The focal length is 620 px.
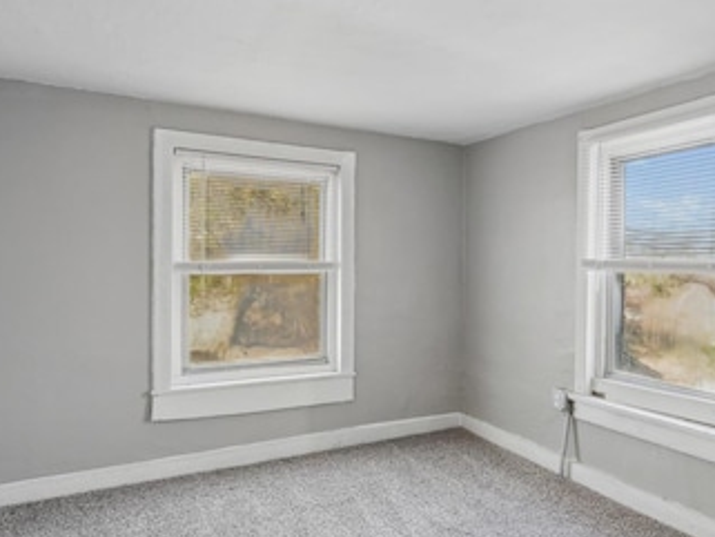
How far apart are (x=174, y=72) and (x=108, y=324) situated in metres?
1.37

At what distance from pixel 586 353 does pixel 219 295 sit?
7.08 feet

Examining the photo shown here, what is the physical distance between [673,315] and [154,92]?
9.49ft

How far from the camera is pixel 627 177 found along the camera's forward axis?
3100 millimetres

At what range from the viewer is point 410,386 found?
4.27m

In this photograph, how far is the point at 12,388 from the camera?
3.45 m

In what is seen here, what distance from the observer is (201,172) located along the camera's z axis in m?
3.83

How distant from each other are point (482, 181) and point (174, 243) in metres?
1.95

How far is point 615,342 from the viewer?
3191mm

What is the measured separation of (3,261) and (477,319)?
266 centimetres

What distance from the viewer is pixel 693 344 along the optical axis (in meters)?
2.69

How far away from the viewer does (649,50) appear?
7.76ft

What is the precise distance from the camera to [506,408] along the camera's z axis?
389 cm

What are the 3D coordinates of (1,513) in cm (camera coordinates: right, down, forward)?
(-162, 116, 332)

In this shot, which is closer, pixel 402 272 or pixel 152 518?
pixel 152 518

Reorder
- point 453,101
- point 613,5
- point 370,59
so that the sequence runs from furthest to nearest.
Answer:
point 453,101 → point 370,59 → point 613,5

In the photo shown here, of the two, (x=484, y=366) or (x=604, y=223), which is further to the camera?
(x=484, y=366)

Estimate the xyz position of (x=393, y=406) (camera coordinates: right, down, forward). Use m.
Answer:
(0.27, 0.93, 4.23)

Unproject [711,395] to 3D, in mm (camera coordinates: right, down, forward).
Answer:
(1620, 583, 2577)

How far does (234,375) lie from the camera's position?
3953mm

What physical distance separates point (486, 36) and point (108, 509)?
280 cm

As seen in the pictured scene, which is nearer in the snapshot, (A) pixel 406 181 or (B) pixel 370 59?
(B) pixel 370 59

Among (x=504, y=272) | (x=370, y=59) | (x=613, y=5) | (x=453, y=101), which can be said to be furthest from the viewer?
(x=504, y=272)
